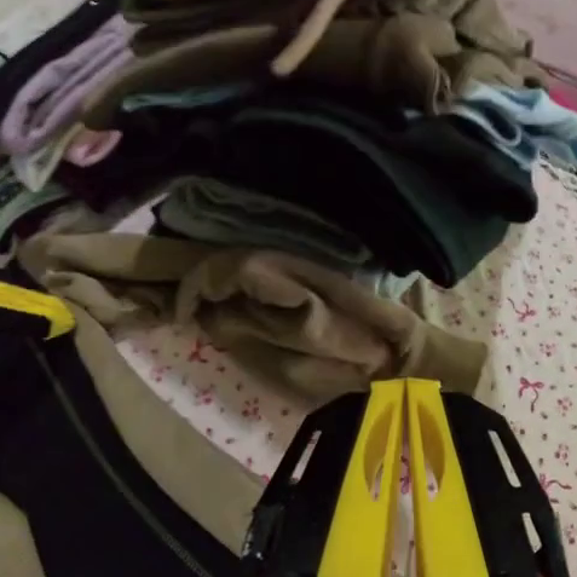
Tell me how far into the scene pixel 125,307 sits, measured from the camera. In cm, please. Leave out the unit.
30.3
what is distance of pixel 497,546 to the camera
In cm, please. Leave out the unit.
4.3
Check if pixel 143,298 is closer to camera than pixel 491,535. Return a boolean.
false
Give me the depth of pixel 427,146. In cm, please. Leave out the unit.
11.4
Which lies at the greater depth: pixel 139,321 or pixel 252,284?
pixel 139,321
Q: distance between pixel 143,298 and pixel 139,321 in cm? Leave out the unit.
2.2
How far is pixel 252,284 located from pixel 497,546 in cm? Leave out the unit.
19.5
